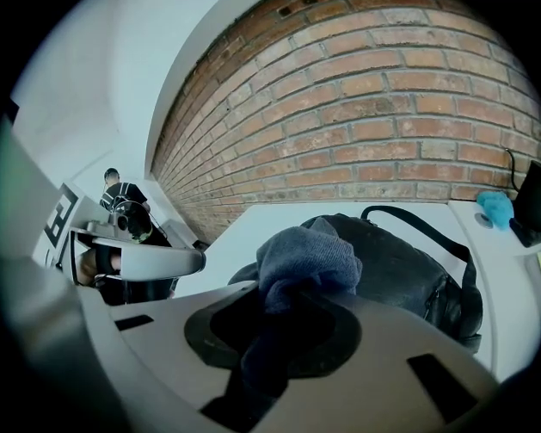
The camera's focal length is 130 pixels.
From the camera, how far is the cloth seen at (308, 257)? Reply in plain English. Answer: The z-distance from the camera to the cloth seen at (308, 257) is 0.085 m.
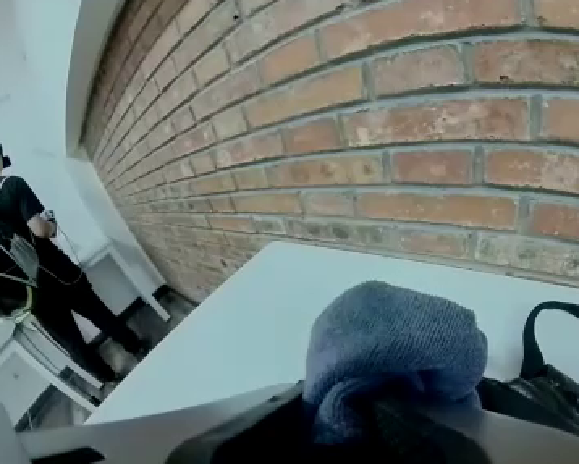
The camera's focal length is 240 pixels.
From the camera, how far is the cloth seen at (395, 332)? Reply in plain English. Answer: The z-distance from the camera to the cloth seen at (395, 332) is 0.083 m.
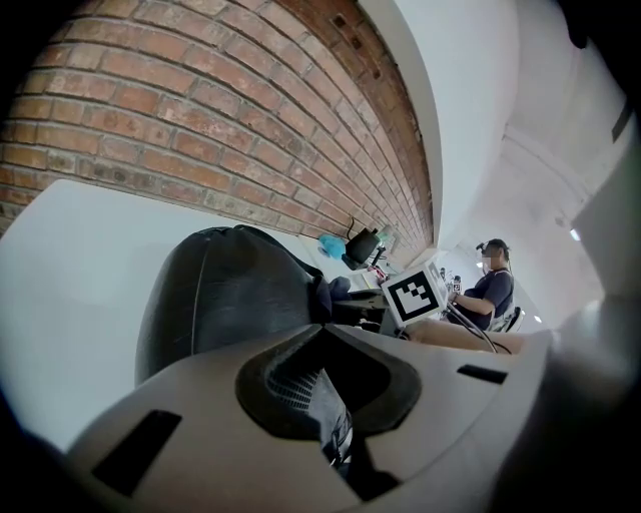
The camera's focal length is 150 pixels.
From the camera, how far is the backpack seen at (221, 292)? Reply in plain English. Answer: The z-distance from the camera to the backpack seen at (221, 292) is 0.115 m.
